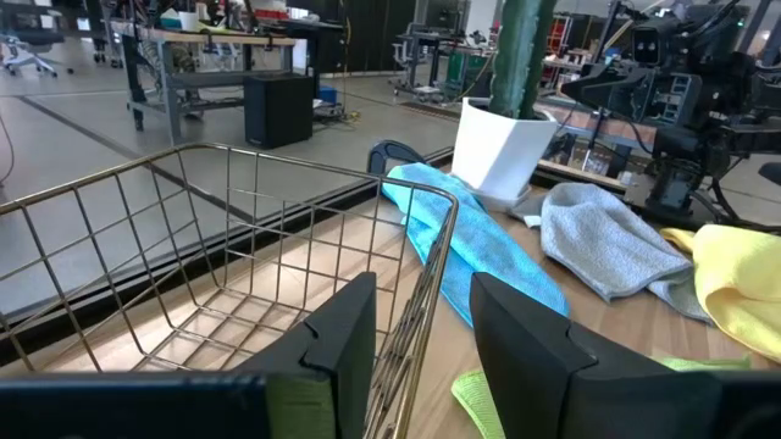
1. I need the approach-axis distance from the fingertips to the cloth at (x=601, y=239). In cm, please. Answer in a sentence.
The fingertips would draw level with the cloth at (x=601, y=239) after a forward move of 33.8 centimeters.
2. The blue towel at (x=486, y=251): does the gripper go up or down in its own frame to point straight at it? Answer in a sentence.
To aim directly at the blue towel at (x=486, y=251), the end effector must shift, in its own frame, down.
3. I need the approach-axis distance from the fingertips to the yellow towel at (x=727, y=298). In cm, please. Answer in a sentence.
The fingertips would draw level with the yellow towel at (x=727, y=298) after a forward move of 22.6 centimeters.
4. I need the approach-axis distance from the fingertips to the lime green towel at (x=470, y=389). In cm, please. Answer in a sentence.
The fingertips would draw level with the lime green towel at (x=470, y=389) after a forward move of 11.9 centimeters.
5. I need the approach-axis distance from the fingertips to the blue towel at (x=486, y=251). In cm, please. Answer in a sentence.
The fingertips would draw level with the blue towel at (x=486, y=251) after a forward move of 29.7 centimeters.
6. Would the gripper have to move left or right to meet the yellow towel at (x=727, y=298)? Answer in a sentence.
Relative to my fingers, the yellow towel at (x=727, y=298) is on my right.
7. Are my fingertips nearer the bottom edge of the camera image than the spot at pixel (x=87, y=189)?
Yes.
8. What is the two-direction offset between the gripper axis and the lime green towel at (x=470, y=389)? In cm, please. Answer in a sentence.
In the end effector's frame, pointing the fingers straight at the lime green towel at (x=470, y=389) calls for a shift of 4.2 centimeters right and 14.5 centimeters down.
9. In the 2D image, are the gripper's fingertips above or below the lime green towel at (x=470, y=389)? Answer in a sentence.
In the 2D image, the gripper's fingertips are above the lime green towel at (x=470, y=389).
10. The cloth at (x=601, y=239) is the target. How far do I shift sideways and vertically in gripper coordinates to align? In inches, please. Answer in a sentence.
Aligning the claw with the cloth at (x=601, y=239) in gripper coordinates takes 9.3 inches right and 4.8 inches down.
